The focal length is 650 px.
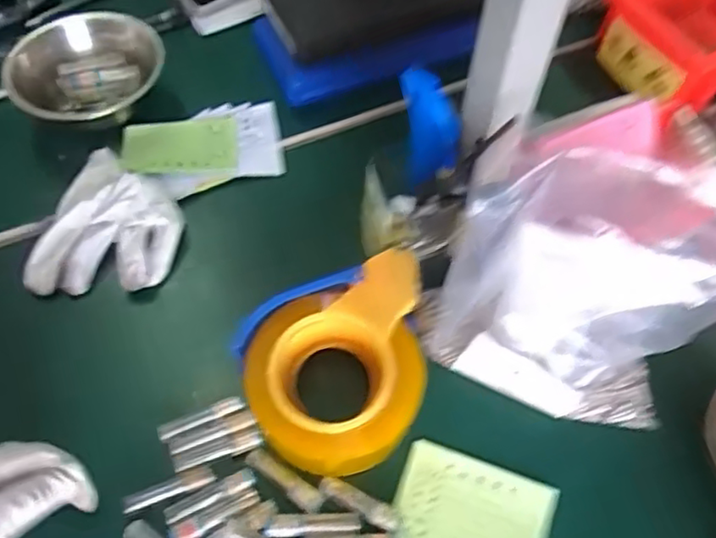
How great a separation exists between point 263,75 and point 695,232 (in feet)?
1.238

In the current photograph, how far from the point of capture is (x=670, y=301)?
392 mm

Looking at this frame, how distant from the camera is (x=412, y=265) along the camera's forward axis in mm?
447

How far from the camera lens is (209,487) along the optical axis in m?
0.418

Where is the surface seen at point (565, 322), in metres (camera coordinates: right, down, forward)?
(0.135, 0.035, 0.421)

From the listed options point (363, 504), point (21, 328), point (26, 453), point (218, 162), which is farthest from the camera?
point (218, 162)

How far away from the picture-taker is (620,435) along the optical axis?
0.516m

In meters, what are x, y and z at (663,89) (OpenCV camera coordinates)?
(0.271, -0.159, 0.574)

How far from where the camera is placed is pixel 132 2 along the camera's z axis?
64.8 centimetres

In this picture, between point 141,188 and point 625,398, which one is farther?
point 141,188

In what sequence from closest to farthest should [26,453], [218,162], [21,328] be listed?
1. [26,453]
2. [21,328]
3. [218,162]

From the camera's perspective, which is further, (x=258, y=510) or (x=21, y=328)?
(x=21, y=328)

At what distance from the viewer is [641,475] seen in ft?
1.649

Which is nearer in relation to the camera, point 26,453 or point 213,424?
point 26,453

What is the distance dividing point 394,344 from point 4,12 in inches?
19.24

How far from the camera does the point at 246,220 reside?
53.9 cm

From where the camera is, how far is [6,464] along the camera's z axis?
0.366 meters

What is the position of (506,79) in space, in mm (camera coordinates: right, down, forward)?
(82, -105, 359)

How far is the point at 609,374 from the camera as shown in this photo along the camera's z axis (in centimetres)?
45.2

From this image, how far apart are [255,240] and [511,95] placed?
0.820 ft

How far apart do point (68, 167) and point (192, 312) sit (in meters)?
0.173

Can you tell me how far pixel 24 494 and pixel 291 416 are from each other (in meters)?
0.154

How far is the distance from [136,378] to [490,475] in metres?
0.265
